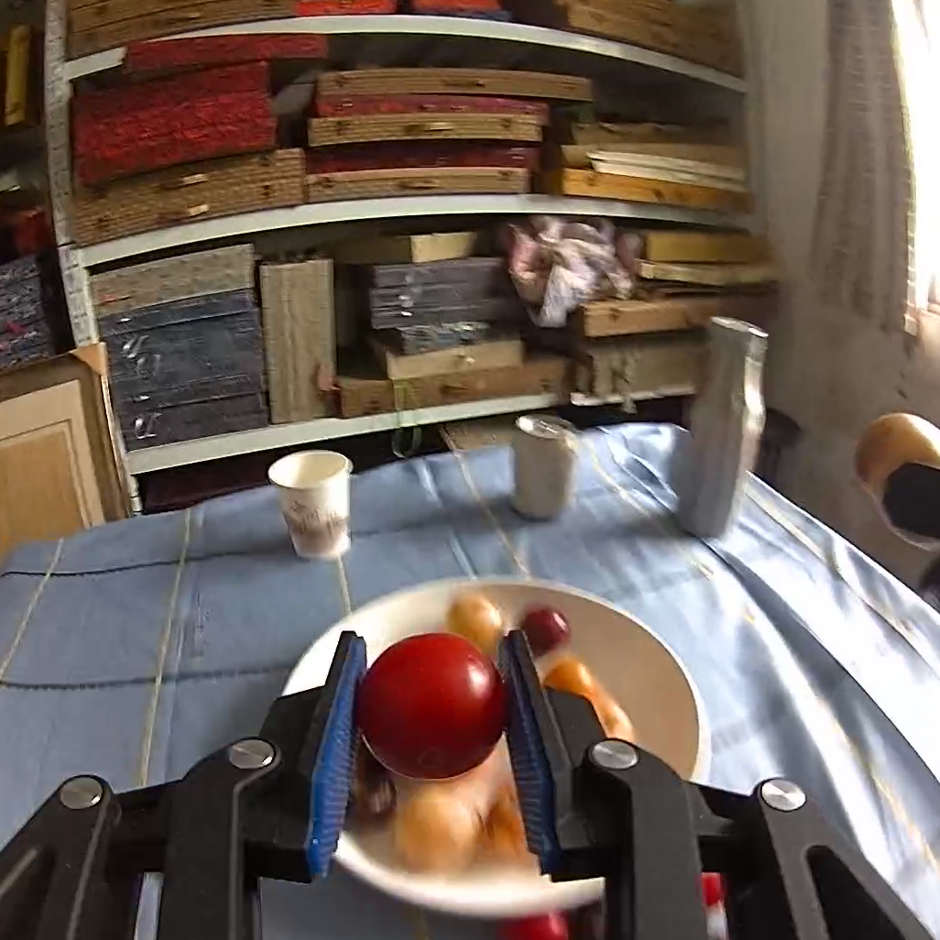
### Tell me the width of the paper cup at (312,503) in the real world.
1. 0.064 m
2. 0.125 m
1.

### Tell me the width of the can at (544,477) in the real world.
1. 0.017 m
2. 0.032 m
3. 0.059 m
3.

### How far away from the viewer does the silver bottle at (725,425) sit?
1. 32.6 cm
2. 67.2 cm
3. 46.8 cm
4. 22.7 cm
3.

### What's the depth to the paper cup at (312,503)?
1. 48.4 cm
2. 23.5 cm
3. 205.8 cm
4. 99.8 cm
1.

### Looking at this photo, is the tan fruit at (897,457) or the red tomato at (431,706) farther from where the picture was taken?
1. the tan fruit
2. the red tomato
1.

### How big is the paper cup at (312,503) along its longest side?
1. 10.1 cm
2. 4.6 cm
1.

